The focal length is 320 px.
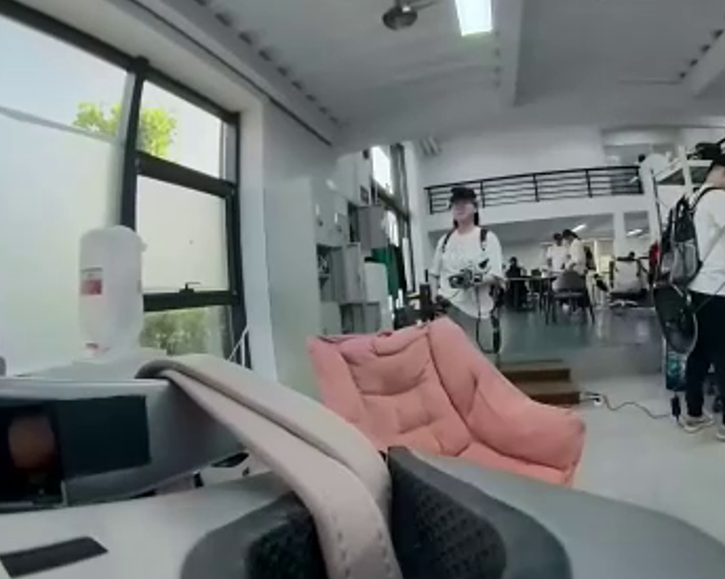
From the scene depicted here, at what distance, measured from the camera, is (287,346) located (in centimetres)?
234.4

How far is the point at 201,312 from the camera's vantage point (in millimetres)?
2210

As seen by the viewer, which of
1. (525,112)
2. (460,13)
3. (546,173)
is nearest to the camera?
(460,13)

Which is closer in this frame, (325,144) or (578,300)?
(325,144)

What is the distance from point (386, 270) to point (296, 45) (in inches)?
94.22

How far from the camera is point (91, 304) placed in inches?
41.90

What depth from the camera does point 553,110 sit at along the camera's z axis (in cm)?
265.3

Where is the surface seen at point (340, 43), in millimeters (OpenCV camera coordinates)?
(-199, -1907, 2137)

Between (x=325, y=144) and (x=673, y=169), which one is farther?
(x=325, y=144)

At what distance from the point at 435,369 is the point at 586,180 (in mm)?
5583

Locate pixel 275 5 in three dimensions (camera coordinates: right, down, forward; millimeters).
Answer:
(-609, -1875, 1696)

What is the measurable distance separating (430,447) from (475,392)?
0.847 ft

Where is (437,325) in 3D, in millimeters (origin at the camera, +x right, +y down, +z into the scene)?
(317, 153, 1330)

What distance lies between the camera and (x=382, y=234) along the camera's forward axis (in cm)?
298.2

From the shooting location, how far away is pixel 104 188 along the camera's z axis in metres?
1.537

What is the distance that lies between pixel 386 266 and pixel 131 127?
2741 mm

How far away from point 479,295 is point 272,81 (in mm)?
2372

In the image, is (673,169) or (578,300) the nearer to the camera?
(673,169)

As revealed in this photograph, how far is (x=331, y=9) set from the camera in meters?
1.782

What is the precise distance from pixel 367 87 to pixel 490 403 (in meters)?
2.940

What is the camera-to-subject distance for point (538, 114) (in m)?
2.714

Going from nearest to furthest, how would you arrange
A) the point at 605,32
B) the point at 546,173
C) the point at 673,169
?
the point at 605,32
the point at 673,169
the point at 546,173

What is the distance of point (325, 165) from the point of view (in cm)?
341.6
